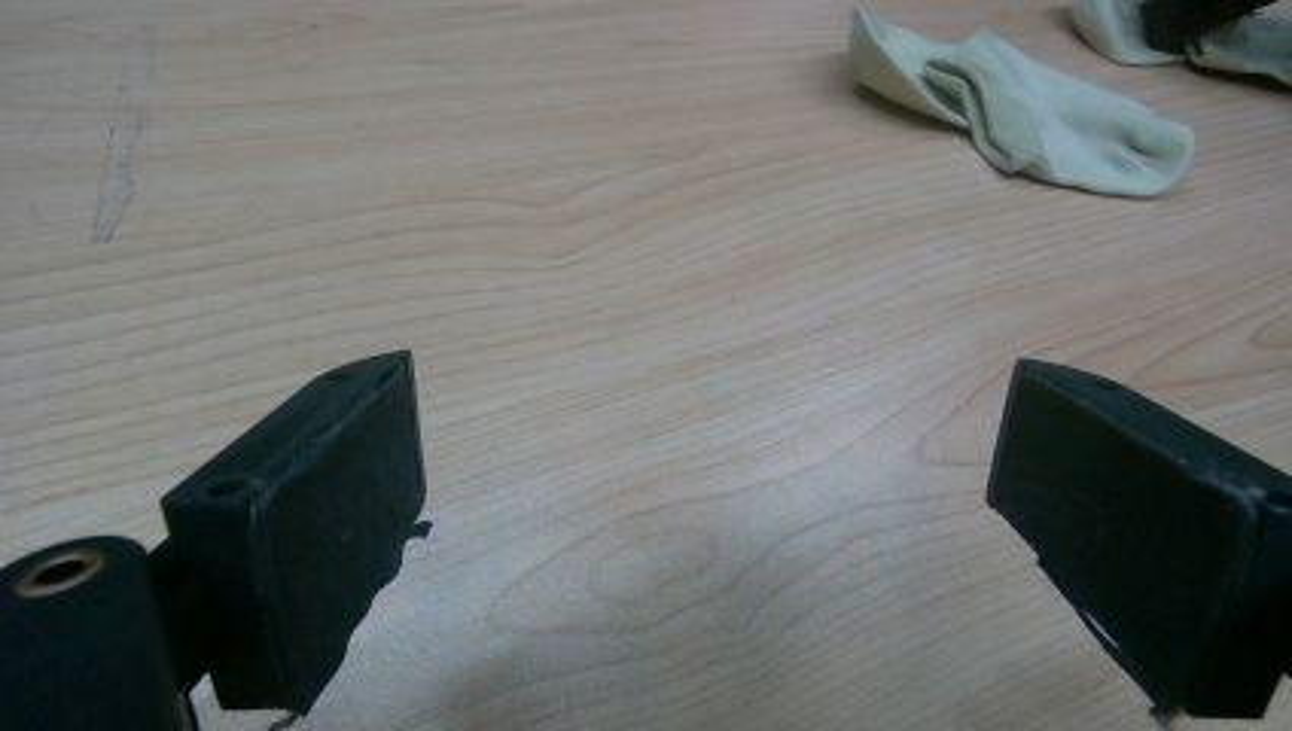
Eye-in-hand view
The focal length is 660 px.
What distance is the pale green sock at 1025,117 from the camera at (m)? ~0.245 m
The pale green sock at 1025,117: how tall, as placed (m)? ~0.025 m
